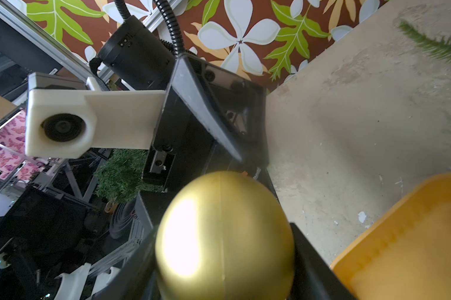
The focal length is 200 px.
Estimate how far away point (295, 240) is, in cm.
8.0
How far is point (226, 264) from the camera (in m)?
0.065
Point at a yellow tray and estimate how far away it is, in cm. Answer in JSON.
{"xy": [431, 251], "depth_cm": 26.6}
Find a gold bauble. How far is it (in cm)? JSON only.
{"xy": [225, 244], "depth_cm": 6.8}
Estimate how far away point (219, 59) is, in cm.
67.1
